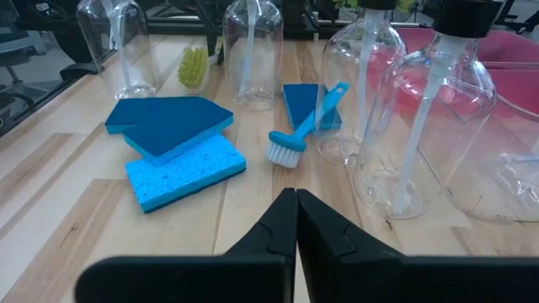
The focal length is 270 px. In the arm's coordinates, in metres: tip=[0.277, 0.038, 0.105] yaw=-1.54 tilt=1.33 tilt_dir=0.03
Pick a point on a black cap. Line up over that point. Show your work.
Black cap: pixel (465, 19)
Going straight down, the gripper lands: below the image
Gap right in the image: about 0.100 m
Gap up in the image: about 0.094 m
Image right, in the arm's axes = (cos(yaw), sin(yaw)) = (cos(-1.54), sin(-1.54)) = (0.031, -1.000)
Image up, in the arm's axes = (-sin(yaw), cos(yaw)) = (1.000, 0.031)
Move = gap right * image right + gap up * image up = 0.100 * (0.031, -1.000) + 0.094 * (1.000, 0.031) = (0.097, -0.097) m
Goal = tip + move = (0.277, 0.038) + (0.097, -0.097) = (0.374, -0.059) m
Length of the move = sqrt(0.097^2 + (-0.097)^2) = 0.137 m
Lined up to begin with (within 0.02 m)? 0.137 >= 0.02, so no
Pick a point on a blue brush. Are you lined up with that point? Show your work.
Blue brush: pixel (287, 146)
Going straight down, the gripper lands: below the image
Gap right in the image: about 0.008 m
Gap up in the image: about 0.152 m
Image right, in the arm's axes = (cos(yaw), sin(yaw)) = (cos(-1.54), sin(-1.54)) = (0.031, -1.000)
Image up, in the arm's axes = (-sin(yaw), cos(yaw)) = (1.000, 0.031)
Move = gap right * image right + gap up * image up = 0.008 * (0.031, -1.000) + 0.152 * (1.000, 0.031) = (0.152, -0.003) m
Goal = tip + move = (0.277, 0.038) + (0.152, -0.003) = (0.429, 0.035) m
Length of the move = sqrt(0.152^2 + (-0.003)^2) = 0.152 m
Lined up (within 0.02 m)? 0.152 >= 0.02, so no
